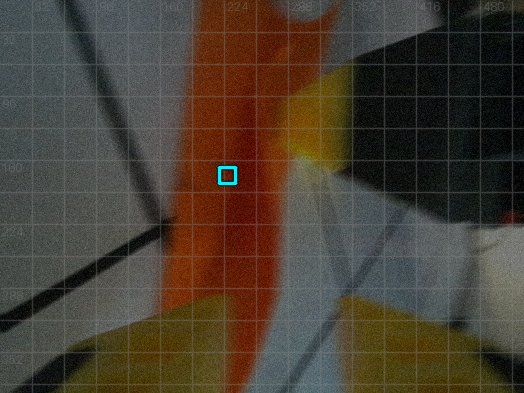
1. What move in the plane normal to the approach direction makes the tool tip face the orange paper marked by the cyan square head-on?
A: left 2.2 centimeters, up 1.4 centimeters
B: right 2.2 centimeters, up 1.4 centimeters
A
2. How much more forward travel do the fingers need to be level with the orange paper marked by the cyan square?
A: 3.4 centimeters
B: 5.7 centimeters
B
